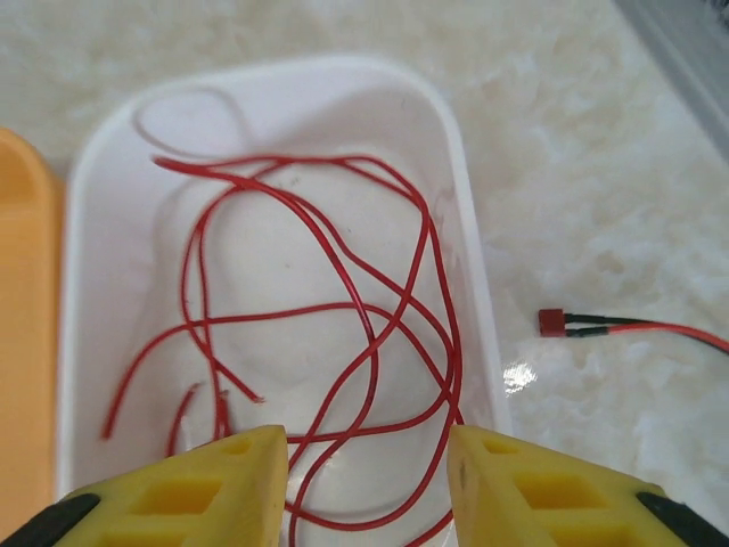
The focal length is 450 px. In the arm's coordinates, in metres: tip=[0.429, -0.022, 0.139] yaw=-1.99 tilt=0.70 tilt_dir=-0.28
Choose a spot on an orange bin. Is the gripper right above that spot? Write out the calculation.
Orange bin: at (24, 415)
Where the gripper would land: (397, 413)
Gap right in the picture ≈ -0.193 m
Gap up in the picture ≈ -0.001 m
Picture right, in the arm's axes = (cos(yaw), sin(yaw)) = (cos(-1.99), sin(-1.99)) = (-0.407, -0.913)
Picture up, in the arm's axes = (-sin(yaw), cos(yaw)) = (0.913, -0.407)
Move = gap right × picture right + gap up × picture up = -0.193 × (-0.407, -0.913) + (-0.001) × (0.913, -0.407) = (0.078, 0.177) m
New position = tip + move = (0.429, -0.022) + (0.078, 0.177) = (0.507, 0.155) m
Length of the move = √(0.078² + 0.177²) = 0.193 m
Lined up (within 0.02 m)? 0.193 ≥ 0.02, so no
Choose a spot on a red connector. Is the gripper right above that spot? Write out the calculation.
Red connector: at (553, 321)
Where the gripper would land: (397, 413)
Gap right in the picture ≈ 0.076 m
Gap up in the picture ≈ 0.041 m
Picture right, in the arm's axes = (cos(yaw), sin(yaw)) = (cos(-1.99), sin(-1.99)) = (-0.407, -0.913)
Picture up, in the arm's axes = (-sin(yaw), cos(yaw)) = (0.913, -0.407)
Move = gap right × picture right + gap up × picture up = 0.076 × (-0.407, -0.913) + 0.041 × (0.913, -0.407) = (0.007, -0.086) m
New position = tip + move = (0.429, -0.022) + (0.007, -0.086) = (0.436, -0.108) m
Length of the move = √(0.007² + (-0.086)²) = 0.086 m
Lined up (within 0.02 m)? 0.086 ≥ 0.02, so no
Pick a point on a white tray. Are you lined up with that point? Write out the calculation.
White tray: at (325, 105)
Where the gripper would land: (397, 413)
Gap right in the picture ≈ -0.028 m
Gap up in the picture ≈ 0.141 m
Picture right, in the arm's axes = (cos(yaw), sin(yaw)) = (cos(-1.99), sin(-1.99)) = (-0.407, -0.913)
Picture up, in the arm's axes = (-sin(yaw), cos(yaw)) = (0.913, -0.407)
Move = gap right × picture right + gap up × picture up = -0.028 × (-0.407, -0.913) + 0.141 × (0.913, -0.407) = (0.140, -0.032) m
New position = tip + move = (0.429, -0.022) + (0.140, -0.032) = (0.569, -0.054) m
Length of the move = √(0.140² + (-0.032)²) = 0.144 m
Lined up (within 0.02 m)? 0.144 ≥ 0.02, so no
